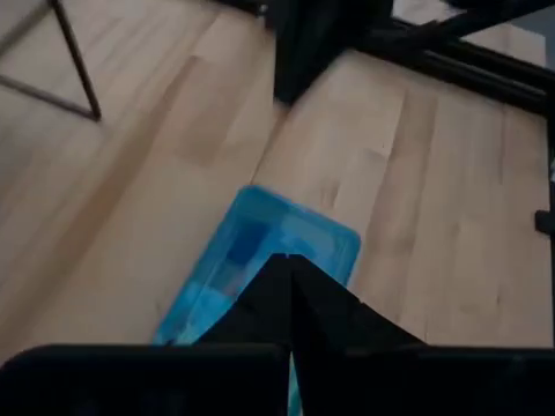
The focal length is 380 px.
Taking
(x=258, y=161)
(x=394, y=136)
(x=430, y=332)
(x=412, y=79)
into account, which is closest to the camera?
(x=430, y=332)

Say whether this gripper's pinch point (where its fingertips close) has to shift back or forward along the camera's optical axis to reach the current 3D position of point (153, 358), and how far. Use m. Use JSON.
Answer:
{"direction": "back", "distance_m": 0.076}

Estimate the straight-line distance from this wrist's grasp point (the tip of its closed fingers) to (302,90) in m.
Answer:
0.136

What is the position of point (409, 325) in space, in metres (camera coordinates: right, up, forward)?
(0.124, -0.111, 0.357)

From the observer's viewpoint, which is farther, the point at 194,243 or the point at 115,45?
the point at 115,45

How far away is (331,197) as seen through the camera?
1.354ft

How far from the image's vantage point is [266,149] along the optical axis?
16.93 inches

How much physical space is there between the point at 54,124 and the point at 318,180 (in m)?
0.299

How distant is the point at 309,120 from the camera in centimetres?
46.1

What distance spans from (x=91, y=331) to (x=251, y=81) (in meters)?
0.340

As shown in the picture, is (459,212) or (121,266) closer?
(121,266)

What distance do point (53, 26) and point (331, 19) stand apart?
448 mm

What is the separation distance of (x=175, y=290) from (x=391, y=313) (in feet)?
0.669

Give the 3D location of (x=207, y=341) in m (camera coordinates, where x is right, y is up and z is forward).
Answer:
(-0.011, -0.021, 0.059)

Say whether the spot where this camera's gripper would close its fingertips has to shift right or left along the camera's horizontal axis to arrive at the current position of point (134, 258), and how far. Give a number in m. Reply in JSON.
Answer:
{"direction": "left", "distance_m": 0.138}

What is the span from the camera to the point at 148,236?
0.356 metres

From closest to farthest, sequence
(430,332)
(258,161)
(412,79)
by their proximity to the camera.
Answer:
(430,332) → (258,161) → (412,79)

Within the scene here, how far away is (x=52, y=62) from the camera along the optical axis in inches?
17.44

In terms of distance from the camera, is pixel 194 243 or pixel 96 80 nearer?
pixel 194 243

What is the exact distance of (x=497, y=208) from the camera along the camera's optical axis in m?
0.443

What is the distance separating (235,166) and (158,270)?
140 millimetres

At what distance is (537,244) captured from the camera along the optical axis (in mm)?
427

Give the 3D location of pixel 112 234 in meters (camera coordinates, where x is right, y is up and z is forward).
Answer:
(-0.159, -0.025, 0.351)

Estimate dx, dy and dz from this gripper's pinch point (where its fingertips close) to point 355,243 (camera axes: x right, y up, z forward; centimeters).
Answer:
(7.2, -1.4, 26.2)

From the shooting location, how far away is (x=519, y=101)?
0.529 metres

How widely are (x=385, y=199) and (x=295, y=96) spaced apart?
0.242m

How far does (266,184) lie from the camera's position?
1.335 feet
